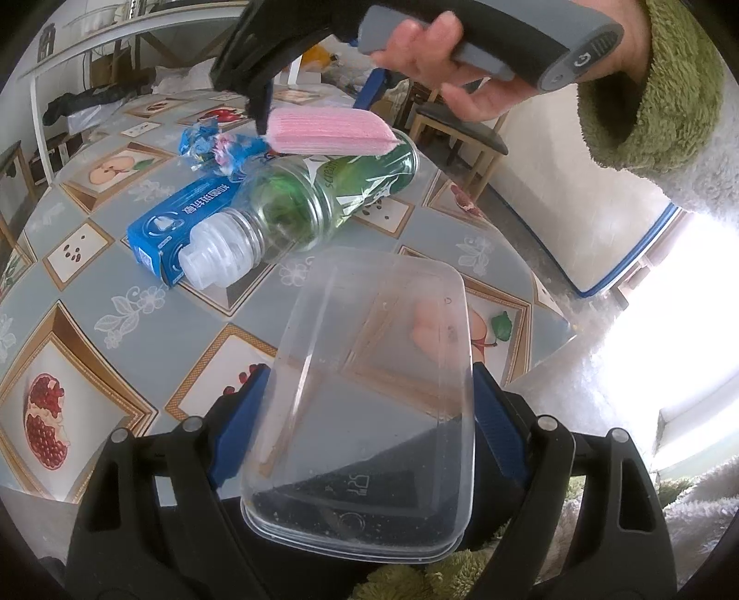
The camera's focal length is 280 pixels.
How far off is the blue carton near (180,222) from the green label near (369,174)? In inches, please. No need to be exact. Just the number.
6
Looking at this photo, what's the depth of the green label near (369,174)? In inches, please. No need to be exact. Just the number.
8
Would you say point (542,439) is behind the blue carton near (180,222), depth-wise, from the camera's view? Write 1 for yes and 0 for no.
0
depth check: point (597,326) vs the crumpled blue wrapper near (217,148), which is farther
point (597,326)
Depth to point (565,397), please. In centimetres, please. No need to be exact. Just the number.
80
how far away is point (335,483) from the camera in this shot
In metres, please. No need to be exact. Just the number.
0.12
